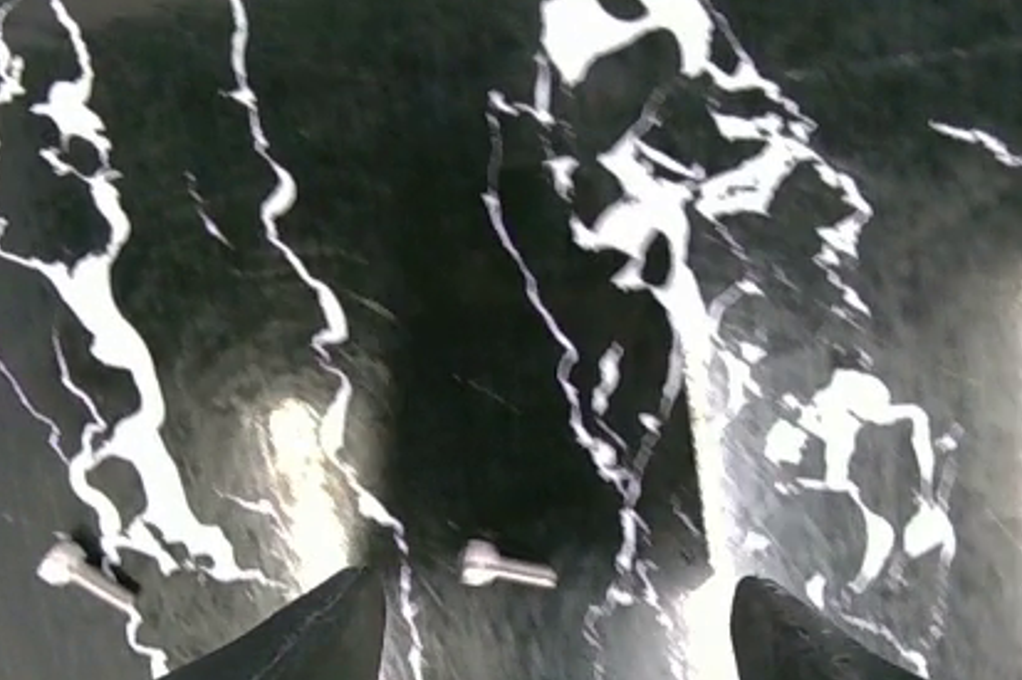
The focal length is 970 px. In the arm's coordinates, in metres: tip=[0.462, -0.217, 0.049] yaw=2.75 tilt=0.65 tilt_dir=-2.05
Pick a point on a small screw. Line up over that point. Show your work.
Small screw: pixel (506, 569)
Going straight down, the gripper lands at: (547, 538)
Offset right in the picture: about -0.008 m
Offset up in the picture: about -0.007 m
Picture right, in the arm's axes = (cos(yaw), sin(yaw)) = (cos(2.75), sin(2.75)) = (-0.924, 0.382)
Picture up, in the arm's axes = (-sin(yaw), cos(yaw)) = (-0.382, -0.924)
Move = offset right * picture right + offset up * picture up = -0.008 * (-0.924, 0.382) + (-0.007) * (-0.382, -0.924) = (0.010, 0.003) m
Goal = tip + move = (0.462, -0.217) + (0.010, 0.003) = (0.472, -0.214) m
Length of the move = sqrt(0.010^2 + 0.003^2) = 0.010 m
Lined up already (within 0.02 m)? 0.010 < 0.02, so yes
